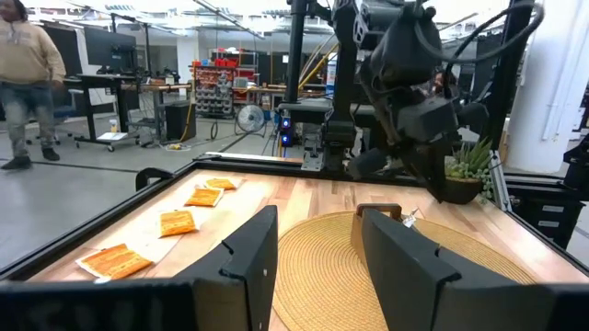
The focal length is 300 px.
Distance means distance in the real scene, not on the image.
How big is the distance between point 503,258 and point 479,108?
25.0 cm

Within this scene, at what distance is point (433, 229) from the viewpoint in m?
0.53

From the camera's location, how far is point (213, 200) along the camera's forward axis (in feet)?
1.95

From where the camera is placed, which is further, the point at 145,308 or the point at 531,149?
the point at 531,149

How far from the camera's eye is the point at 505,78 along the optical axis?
64.5cm

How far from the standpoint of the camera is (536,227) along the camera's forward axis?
0.76 meters

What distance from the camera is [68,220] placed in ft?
6.65

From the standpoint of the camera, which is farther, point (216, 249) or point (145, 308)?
point (216, 249)

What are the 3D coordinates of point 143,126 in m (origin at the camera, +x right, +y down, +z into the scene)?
(-1.998, -0.547, 3.848)

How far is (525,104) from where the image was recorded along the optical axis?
3.40 meters

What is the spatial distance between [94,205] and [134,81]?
207.1 centimetres

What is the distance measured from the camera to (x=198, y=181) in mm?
692

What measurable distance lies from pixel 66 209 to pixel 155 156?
124.1 cm

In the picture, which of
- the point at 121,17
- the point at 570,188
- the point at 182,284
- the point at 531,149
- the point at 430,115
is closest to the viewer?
the point at 182,284

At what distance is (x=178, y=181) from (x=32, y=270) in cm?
33.0

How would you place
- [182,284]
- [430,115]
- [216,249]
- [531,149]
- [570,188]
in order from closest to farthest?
[182,284] < [216,249] < [430,115] < [570,188] < [531,149]

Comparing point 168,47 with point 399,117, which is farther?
point 168,47

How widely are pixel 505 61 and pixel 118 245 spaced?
0.82 meters

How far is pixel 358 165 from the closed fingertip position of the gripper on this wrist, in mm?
283

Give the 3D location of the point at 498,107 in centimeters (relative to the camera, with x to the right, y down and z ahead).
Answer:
(45.2, -13.8, 66.2)

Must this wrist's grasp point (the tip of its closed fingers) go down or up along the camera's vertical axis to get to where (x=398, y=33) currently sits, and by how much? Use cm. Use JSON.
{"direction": "up", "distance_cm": 15.8}

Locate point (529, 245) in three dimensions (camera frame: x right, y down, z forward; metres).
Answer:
(0.395, 0.132, 0.500)

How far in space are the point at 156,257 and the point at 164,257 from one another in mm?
10

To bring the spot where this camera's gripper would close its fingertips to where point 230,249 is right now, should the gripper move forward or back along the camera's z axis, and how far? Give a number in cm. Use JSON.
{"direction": "back", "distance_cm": 3.8}

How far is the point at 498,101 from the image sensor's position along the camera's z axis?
0.66 m

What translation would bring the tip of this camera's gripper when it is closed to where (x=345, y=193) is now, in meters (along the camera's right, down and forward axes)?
(0.099, 0.037, 0.561)

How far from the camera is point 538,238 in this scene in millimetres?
524
